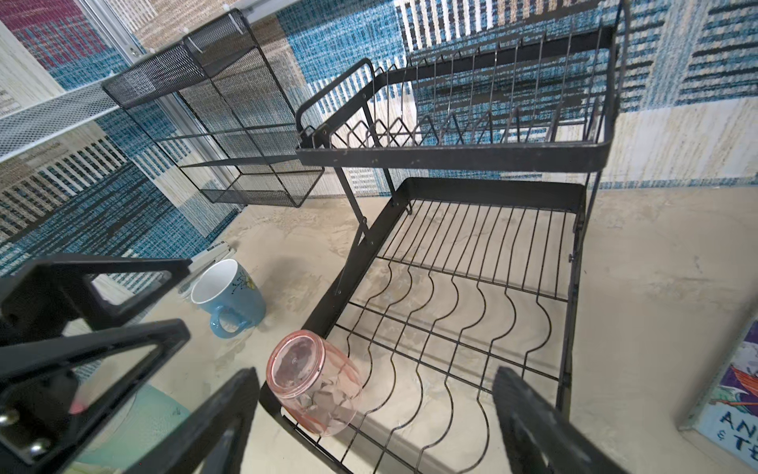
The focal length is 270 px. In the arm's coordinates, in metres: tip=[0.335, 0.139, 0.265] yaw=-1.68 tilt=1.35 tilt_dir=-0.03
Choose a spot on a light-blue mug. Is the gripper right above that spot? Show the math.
Light-blue mug: pixel (230, 297)
Where the gripper would land: below the image
Gap right in the image ≈ -0.296 m
Gap up in the image ≈ 0.221 m
Image right, in the arm's axes = (cos(yaw), sin(yaw)) = (cos(-1.68), sin(-1.68)) = (-0.109, -0.994)
Image up, in the arm's axes = (-sin(yaw), cos(yaw)) = (0.994, -0.109)
Move = gap right × image right + gap up × image up = -0.296 × (-0.109, -0.994) + 0.221 × (0.994, -0.109) = (0.252, 0.270) m
Target = tip + move = (0.335, 0.139) + (0.252, 0.270) = (0.587, 0.409) m
Length of the move = √(0.252² + 0.270²) = 0.369 m
Lined up (within 0.02 m)? 0.369 ≥ 0.02, so no
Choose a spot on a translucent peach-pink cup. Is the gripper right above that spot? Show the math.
Translucent peach-pink cup: pixel (314, 381)
Where the gripper would land: below the image
Gap right in the image ≈ -0.111 m
Gap up in the image ≈ 0.073 m
Image right, in the arm's axes = (cos(yaw), sin(yaw)) = (cos(-1.68), sin(-1.68)) = (-0.109, -0.994)
Image up, in the arm's axes = (-sin(yaw), cos(yaw)) = (0.994, -0.109)
Move = gap right × image right + gap up × image up = -0.111 × (-0.109, -0.994) + 0.073 × (0.994, -0.109) = (0.085, 0.102) m
Target = tip + move = (0.335, 0.139) + (0.085, 0.102) = (0.420, 0.241) m
Length of the move = √(0.085² + 0.102²) = 0.133 m
Lined up (within 0.02 m)? 0.133 ≥ 0.02, so no
